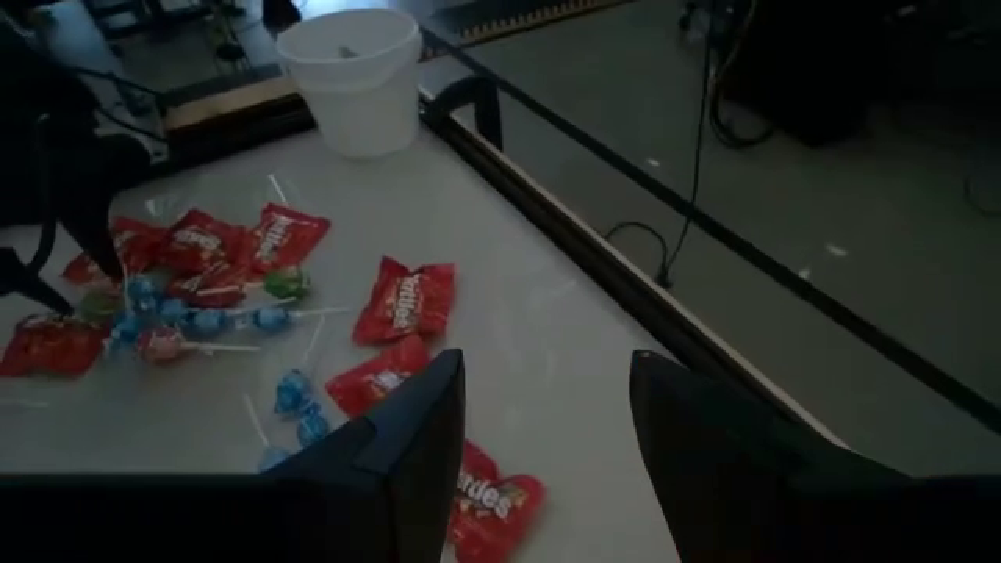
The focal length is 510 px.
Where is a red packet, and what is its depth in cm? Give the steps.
Pixel: (409, 307)
Edges: (370, 300), (449, 309)
Span in the image = sqrt((449 - 370)^2 + (309 - 300)^2) = 80 px
Actual span ≈ 6.5 cm
Depth = focal length * actual span / span in the image = 510 * 6.5 / 80 = 41.4 cm
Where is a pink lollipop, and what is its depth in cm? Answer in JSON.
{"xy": [161, 344], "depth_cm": 37.7}
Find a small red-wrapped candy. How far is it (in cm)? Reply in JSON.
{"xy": [498, 501], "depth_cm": 28.7}
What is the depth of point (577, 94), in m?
2.44
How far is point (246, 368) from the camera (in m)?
0.38
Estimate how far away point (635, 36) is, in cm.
289.7
